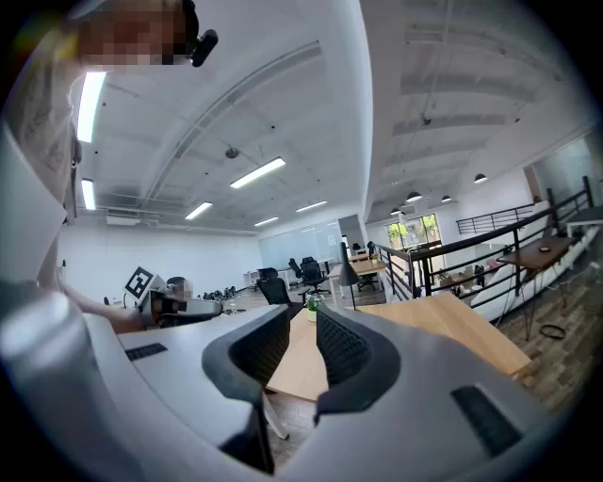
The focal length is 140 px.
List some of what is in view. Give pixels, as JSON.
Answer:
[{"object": "table", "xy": [443, 324]}]

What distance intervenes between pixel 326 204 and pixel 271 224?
270.8 cm

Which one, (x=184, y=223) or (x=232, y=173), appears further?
(x=184, y=223)

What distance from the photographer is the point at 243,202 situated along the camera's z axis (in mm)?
5290

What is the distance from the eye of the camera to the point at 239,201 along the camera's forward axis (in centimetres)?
513.9

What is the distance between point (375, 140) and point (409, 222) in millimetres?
5755

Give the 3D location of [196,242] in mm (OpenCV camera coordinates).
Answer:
(-4086, 143, 4736)

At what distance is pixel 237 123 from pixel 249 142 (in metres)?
0.546

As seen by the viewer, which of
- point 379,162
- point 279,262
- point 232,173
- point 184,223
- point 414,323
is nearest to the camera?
point 414,323

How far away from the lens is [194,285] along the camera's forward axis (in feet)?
13.835

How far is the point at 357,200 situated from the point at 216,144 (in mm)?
5138

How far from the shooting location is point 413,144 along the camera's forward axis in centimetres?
281.2

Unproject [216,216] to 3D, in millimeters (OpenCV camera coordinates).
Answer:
(-3613, -952, 5385)

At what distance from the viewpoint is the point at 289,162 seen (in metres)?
3.574

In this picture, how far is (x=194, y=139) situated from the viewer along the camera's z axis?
71.12 inches

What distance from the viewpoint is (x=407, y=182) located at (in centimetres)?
462.2

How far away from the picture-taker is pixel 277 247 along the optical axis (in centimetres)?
645.7

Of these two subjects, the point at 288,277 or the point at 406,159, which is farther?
the point at 288,277
